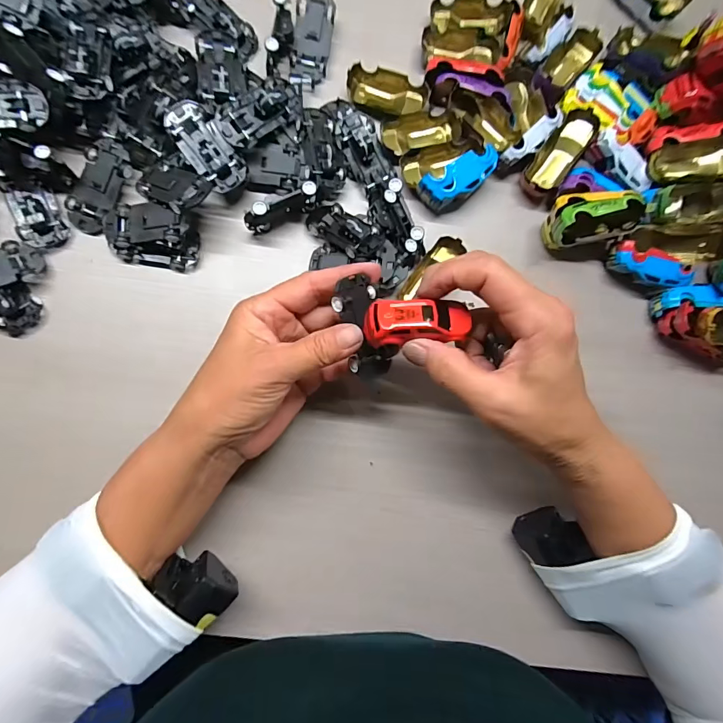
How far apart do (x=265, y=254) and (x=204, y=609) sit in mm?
242

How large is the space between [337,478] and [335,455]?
0.02 metres

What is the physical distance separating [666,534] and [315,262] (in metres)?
0.29

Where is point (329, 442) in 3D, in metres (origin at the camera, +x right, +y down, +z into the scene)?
(-0.025, 0.062, 0.310)

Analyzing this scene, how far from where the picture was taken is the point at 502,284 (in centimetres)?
21.1

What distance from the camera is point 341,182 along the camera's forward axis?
314 mm

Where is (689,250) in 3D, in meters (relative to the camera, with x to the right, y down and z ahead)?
(0.267, -0.090, 0.329)

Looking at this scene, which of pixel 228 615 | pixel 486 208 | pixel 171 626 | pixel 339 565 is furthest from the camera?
pixel 486 208

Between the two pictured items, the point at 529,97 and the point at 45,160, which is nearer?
the point at 45,160

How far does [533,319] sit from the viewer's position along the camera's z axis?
8.23 inches

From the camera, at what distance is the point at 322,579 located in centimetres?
29.2

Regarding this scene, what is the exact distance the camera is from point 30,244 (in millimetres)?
287

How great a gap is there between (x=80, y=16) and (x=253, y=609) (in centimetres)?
42.5

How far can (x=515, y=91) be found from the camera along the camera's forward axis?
346 mm

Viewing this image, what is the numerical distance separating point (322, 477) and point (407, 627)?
0.12m

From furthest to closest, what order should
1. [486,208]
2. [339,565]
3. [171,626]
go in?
[486,208]
[339,565]
[171,626]

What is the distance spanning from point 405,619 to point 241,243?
0.983ft

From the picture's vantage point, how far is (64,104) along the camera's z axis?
275mm

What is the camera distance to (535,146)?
31.9cm

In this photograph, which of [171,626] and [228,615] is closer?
[171,626]

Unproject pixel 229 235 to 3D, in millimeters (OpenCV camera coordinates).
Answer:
(-102, -97, 313)

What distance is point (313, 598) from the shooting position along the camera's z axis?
28.7cm
